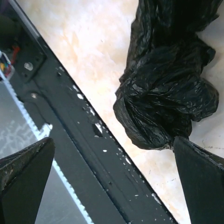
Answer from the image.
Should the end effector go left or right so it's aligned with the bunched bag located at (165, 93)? right
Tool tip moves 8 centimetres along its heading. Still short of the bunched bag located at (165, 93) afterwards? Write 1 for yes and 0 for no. 0
